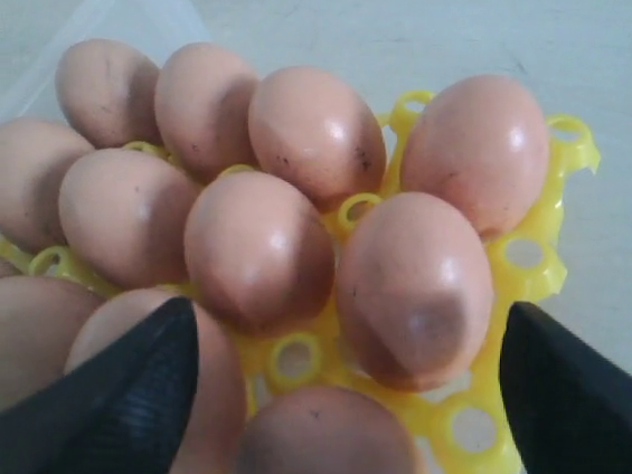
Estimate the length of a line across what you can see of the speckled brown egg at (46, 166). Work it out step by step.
Physical size ~ 4.5 cm
Endpoints: (46, 121), (46, 246)
Size in pixels = 246 - 121 = 125 px
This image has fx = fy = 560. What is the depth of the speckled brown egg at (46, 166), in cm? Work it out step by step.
Depth = focal length * physical size / size in pixels = 560 * 4.5 / 125 = 20.2 cm
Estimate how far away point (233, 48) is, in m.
0.311
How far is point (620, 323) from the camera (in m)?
0.193
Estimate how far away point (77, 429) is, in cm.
7.2
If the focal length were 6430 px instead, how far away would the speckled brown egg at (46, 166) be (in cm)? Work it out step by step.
Depth = focal length * physical size / size in pixels = 6430 * 4.5 / 125 = 231.5 cm
